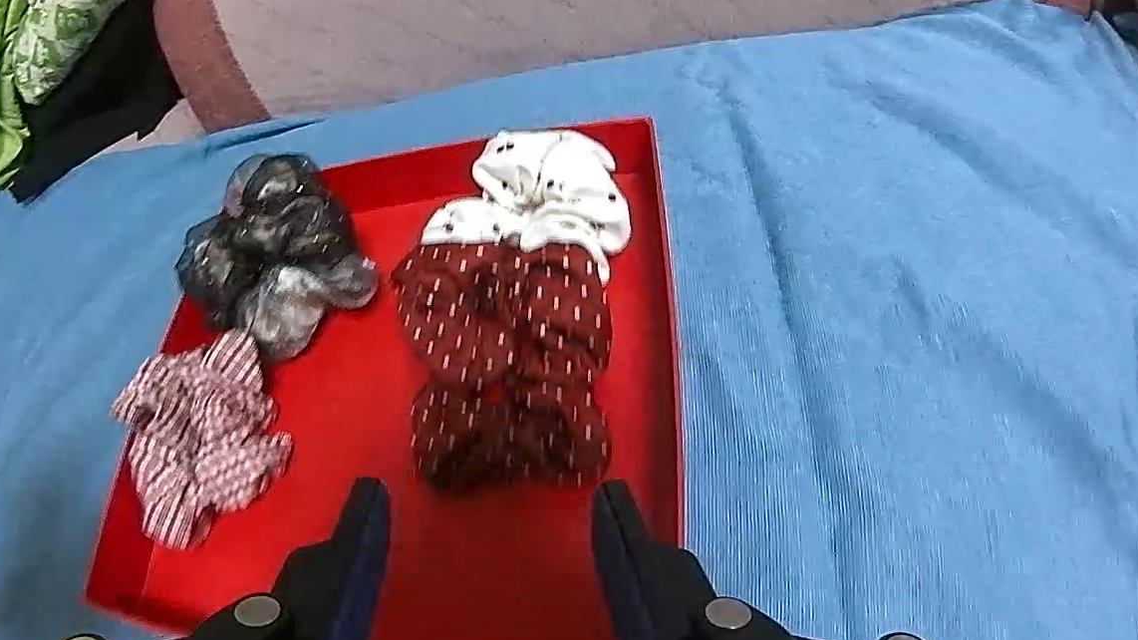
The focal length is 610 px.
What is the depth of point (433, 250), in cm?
21.3
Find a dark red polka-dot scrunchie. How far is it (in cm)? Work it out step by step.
Location: (506, 329)
Endpoints: (499, 243), (509, 480)
Size in the image = √((509 − 499)² + (480 − 243)²) = 237 px
True size ≈ 8.4 cm
Distance from the camera = focal length × true size ÷ size in the image = 610 × 8.4 ÷ 237 = 21.6 cm
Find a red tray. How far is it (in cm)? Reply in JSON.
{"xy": [489, 608], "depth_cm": 19.6}
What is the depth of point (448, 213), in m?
0.27
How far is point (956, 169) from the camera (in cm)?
23.2
